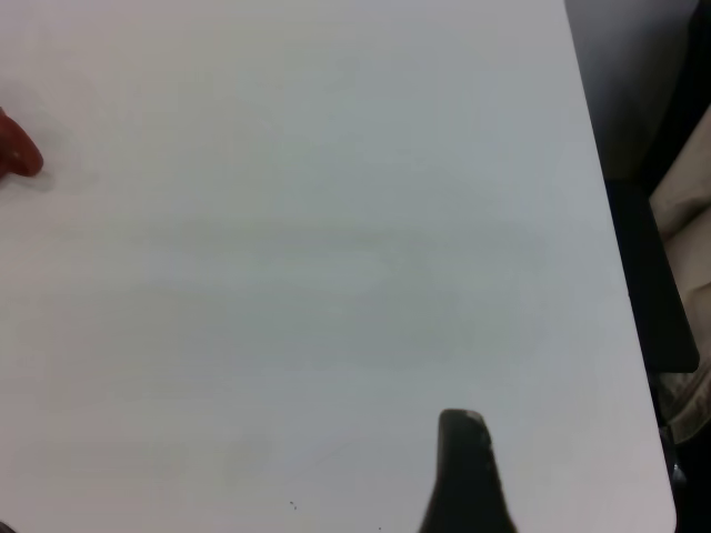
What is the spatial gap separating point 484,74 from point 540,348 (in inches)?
10.85

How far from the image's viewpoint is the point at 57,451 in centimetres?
45.8

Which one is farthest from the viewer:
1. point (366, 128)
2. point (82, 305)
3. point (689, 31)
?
point (689, 31)

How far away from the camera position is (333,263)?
0.53 m

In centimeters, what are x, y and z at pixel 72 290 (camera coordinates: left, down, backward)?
(21.0, 1.4, -51.6)

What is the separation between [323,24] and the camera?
2.170ft

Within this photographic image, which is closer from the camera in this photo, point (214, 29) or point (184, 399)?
point (184, 399)

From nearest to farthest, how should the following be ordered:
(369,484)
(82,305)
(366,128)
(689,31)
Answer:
(369,484)
(82,305)
(366,128)
(689,31)

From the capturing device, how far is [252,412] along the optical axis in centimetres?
47.5

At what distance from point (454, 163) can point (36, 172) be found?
0.35 meters

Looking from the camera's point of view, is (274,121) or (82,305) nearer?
(82,305)

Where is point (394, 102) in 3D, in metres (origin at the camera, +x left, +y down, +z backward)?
(-0.041, -0.155, -0.616)

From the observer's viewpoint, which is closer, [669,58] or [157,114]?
[157,114]

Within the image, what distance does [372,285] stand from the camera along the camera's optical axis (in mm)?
526

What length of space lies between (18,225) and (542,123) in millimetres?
452

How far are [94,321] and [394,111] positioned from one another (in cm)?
31.2

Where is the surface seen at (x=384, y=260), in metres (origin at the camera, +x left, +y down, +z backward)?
(-0.028, -0.009, -0.537)

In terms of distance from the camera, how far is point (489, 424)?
0.48m

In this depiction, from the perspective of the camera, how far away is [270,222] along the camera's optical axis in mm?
551

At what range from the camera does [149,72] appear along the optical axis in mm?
625

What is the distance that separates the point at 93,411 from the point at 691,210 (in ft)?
2.95

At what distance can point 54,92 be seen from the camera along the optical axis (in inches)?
24.01

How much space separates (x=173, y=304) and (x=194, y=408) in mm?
84
